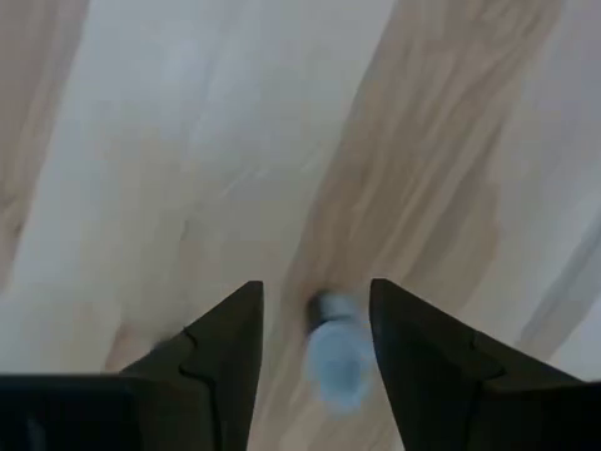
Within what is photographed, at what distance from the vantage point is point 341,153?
0.444 feet

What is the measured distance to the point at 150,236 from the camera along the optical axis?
14.0 cm

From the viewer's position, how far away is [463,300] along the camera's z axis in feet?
0.483

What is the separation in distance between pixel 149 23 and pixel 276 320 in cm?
10.8

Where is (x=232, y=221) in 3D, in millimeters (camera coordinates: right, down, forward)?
(-24, -2, 140)

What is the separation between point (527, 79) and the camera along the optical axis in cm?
13.2

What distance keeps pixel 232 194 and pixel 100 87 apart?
5.5 centimetres

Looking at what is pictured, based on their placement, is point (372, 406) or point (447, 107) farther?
point (372, 406)

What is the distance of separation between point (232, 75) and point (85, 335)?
0.108 metres

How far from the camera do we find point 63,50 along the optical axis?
127 mm

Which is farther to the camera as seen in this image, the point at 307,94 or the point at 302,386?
the point at 302,386

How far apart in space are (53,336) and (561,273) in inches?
7.37

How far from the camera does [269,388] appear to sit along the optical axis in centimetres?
15.4

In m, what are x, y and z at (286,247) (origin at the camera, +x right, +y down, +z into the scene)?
(-0.005, 0.008, 0.142)

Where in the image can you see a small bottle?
(336, 357)

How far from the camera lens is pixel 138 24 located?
0.412 feet

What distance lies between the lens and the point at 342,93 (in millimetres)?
131
